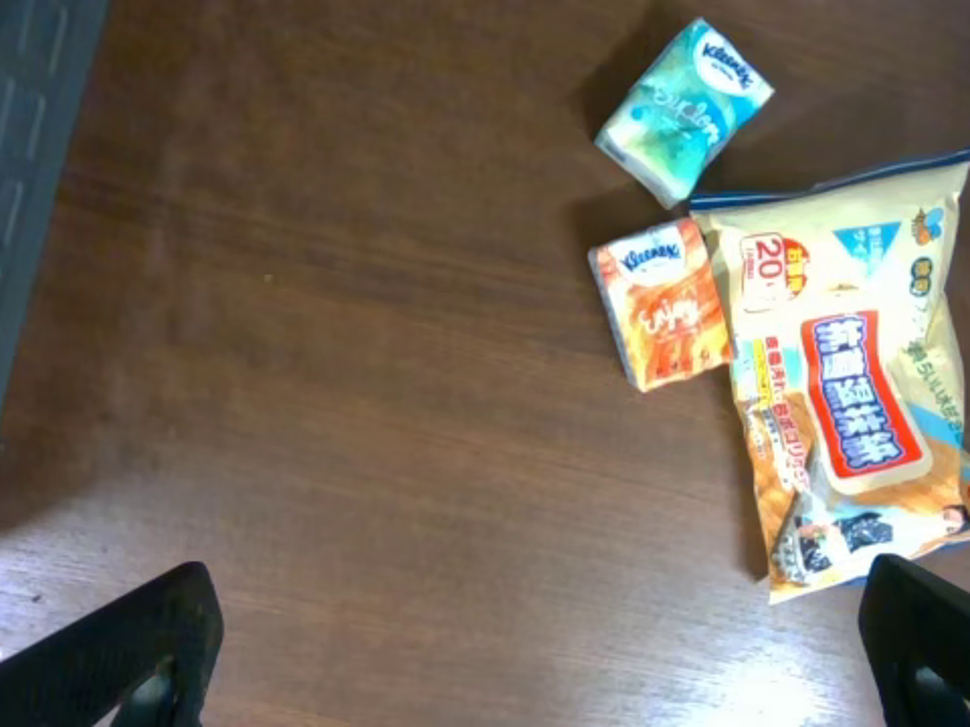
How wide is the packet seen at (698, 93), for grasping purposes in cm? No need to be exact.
Around 5 centimetres across.
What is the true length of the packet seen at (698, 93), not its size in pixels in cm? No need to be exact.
About 8 centimetres, I think.
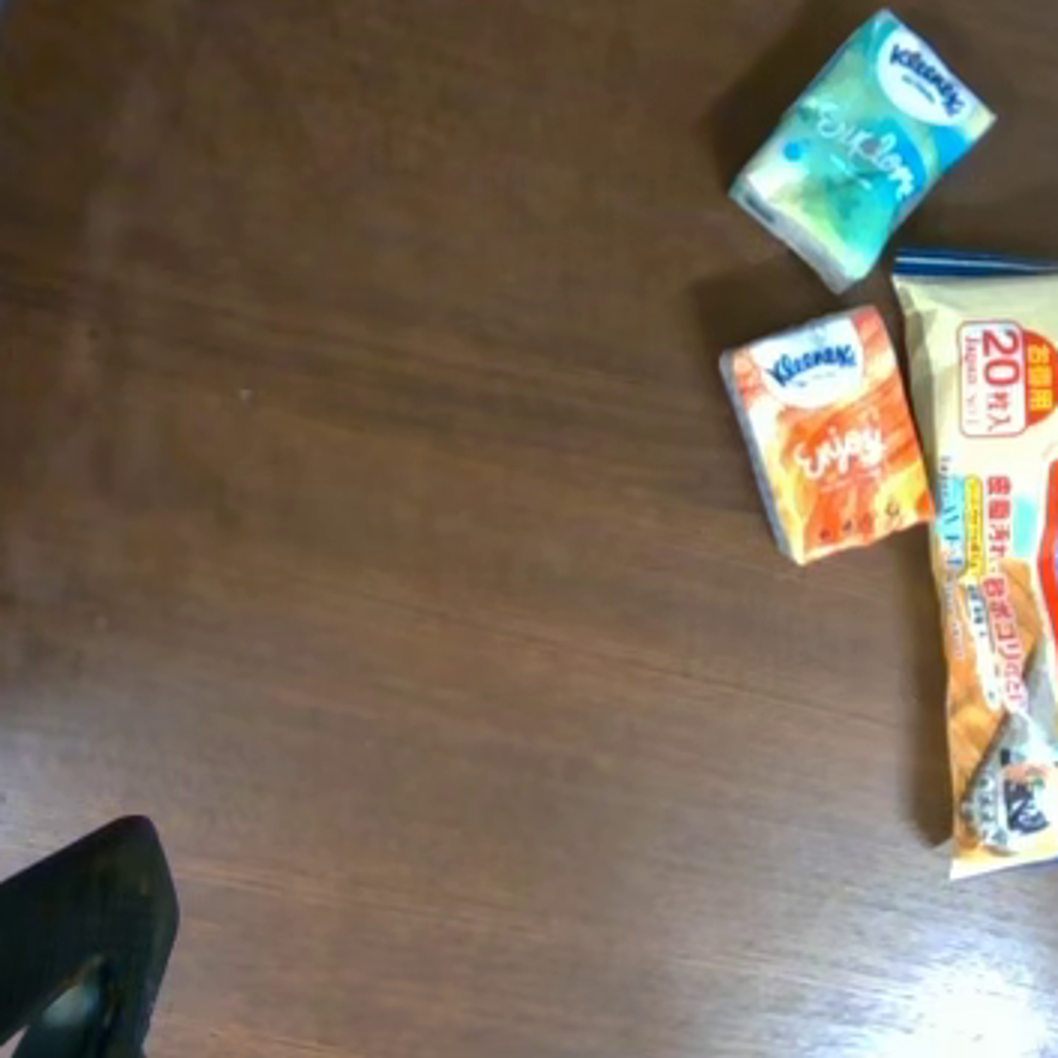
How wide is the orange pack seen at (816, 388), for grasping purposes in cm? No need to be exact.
Around 5 centimetres across.
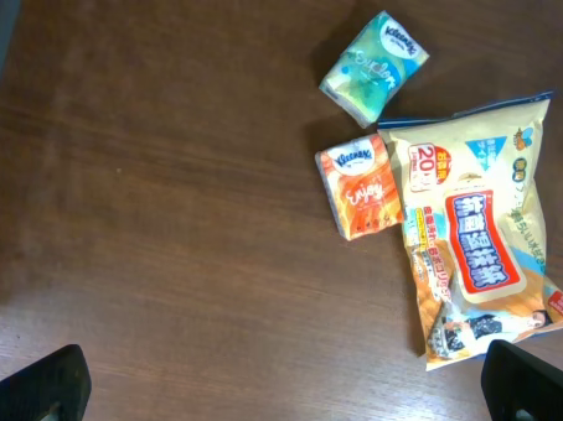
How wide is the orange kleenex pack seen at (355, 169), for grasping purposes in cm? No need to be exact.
Around 5 centimetres across.
